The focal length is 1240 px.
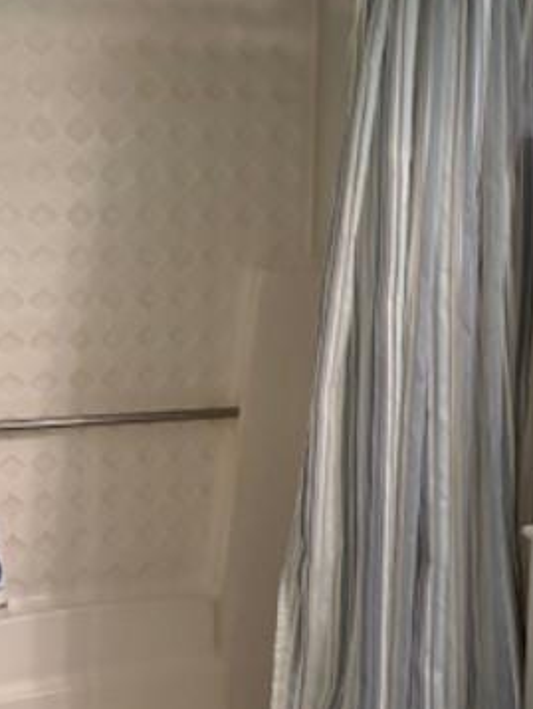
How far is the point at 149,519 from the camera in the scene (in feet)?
9.95

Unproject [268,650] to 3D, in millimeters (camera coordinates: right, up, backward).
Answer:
(4, -704, -2959)

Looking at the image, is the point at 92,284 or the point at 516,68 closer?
the point at 516,68

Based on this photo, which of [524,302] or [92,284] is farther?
[92,284]

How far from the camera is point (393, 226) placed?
6.63 feet

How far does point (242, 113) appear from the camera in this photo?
2989 mm

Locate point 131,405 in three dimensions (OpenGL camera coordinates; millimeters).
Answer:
(-324, -121, -2980)

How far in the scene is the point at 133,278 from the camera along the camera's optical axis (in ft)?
9.67

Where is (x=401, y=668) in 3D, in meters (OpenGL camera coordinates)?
(0.23, -0.53, -2.09)

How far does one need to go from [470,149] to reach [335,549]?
0.71 meters

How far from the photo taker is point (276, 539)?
302cm

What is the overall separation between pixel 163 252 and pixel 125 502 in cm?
61

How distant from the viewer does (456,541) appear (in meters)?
2.12

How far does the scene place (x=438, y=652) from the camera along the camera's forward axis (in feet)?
6.94

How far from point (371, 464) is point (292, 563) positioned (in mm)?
223

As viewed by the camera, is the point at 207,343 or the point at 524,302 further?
the point at 207,343

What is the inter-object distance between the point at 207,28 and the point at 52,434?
40.3 inches

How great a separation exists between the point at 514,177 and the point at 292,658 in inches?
35.5

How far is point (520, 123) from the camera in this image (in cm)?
212

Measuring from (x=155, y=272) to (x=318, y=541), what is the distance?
1084 mm

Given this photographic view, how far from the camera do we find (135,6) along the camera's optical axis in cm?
285
